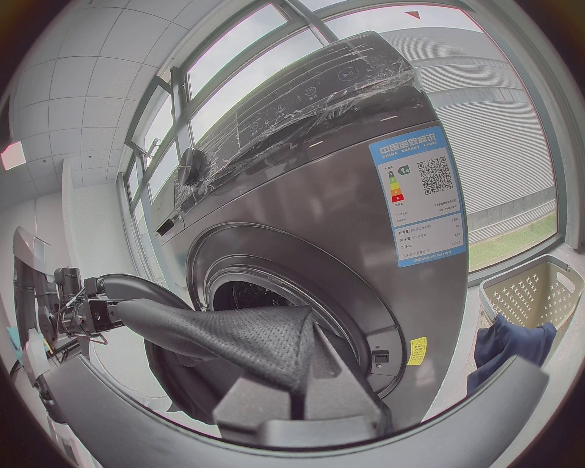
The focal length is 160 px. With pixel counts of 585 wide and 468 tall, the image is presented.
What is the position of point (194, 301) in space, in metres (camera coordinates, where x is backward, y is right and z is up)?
(-0.344, -0.250, -0.173)

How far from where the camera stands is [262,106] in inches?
5.53

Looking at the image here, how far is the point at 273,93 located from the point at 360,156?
116mm

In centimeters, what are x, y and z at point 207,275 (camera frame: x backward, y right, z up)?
(-28.3, -16.8, -8.4)

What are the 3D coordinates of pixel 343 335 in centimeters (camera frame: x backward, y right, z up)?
(-17.5, 6.5, -13.2)

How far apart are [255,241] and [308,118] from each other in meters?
0.150

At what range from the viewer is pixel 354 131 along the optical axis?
0.114 meters

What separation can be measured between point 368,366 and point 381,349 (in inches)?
1.88

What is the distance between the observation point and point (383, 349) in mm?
155

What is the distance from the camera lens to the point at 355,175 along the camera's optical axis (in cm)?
12.4

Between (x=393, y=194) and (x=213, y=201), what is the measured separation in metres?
0.214

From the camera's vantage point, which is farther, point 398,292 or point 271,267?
point 271,267

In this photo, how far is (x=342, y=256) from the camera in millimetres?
148

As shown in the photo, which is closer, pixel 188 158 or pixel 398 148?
pixel 398 148

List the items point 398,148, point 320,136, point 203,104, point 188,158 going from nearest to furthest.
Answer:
1. point 398,148
2. point 320,136
3. point 188,158
4. point 203,104

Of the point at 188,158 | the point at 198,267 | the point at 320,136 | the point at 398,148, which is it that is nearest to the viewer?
the point at 398,148

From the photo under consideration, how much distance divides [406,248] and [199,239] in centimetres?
29.5

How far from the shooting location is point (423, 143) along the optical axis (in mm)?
93

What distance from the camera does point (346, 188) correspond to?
130 millimetres

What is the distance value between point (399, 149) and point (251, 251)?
20.1 cm

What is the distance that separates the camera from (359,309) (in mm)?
160

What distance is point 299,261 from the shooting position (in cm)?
17.9

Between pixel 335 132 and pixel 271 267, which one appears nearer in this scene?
pixel 335 132
